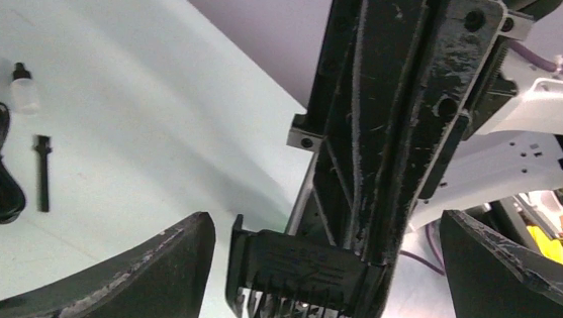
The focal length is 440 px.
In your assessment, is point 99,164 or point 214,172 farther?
point 214,172

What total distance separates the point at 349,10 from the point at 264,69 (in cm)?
65.1

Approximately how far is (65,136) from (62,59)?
10.0 centimetres

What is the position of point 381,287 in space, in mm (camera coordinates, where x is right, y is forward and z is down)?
(34, 144, 43)

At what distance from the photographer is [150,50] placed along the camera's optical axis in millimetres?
594

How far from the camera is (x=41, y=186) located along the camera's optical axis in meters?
0.42

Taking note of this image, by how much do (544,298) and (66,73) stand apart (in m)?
0.52

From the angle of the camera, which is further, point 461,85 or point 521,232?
point 521,232

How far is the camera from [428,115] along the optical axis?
155 millimetres

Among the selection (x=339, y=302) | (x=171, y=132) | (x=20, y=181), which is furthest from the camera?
(x=171, y=132)

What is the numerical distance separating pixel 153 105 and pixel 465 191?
382 millimetres

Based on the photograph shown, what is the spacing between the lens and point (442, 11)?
0.15 metres

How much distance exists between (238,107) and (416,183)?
0.52 meters

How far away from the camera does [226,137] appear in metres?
0.60

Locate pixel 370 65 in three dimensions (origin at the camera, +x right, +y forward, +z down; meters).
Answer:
(0.033, 0.156, -0.034)

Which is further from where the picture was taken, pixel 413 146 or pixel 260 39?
pixel 260 39

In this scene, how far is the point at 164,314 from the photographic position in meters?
0.11

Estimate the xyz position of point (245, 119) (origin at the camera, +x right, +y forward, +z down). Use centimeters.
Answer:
(-5.1, 64.8, -5.7)

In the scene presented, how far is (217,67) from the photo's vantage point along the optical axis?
666 millimetres

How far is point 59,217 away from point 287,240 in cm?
34.6

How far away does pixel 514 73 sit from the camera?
31.0cm

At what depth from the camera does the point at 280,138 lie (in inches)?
26.80

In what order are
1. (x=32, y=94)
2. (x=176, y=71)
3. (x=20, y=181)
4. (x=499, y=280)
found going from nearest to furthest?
(x=499, y=280) → (x=20, y=181) → (x=32, y=94) → (x=176, y=71)
